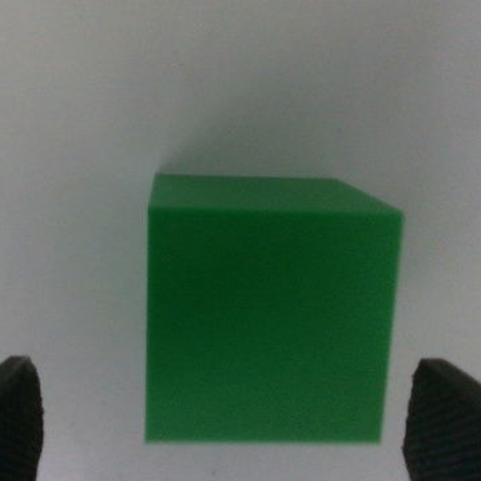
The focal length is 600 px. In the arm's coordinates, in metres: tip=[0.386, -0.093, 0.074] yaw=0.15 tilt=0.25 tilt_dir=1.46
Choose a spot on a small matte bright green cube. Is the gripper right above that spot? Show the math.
Small matte bright green cube: at (267, 310)
Going straight down, the gripper lands at: (222, 405)
Gap right in the image ≈ 0.009 m
Gap up in the image ≈ 0.019 m
Image right, in the arm's axes = (cos(yaw), sin(yaw)) = (cos(0.15), sin(0.15)) = (0.989, 0.149)
Image up, in the arm's axes = (-sin(yaw), cos(yaw)) = (-0.149, 0.989)
Move = gap right × image right + gap up × image up = 0.009 × (0.989, 0.149) + 0.019 × (-0.149, 0.989) = (0.006, 0.020) m
Goal = tip + move = (0.386, -0.093) + (0.006, 0.020) = (0.392, -0.073) m
Length of the move = √(0.006² + 0.020²) = 0.021 m
Lined up (within 0.02 m)? 0.021 ≥ 0.02, so no
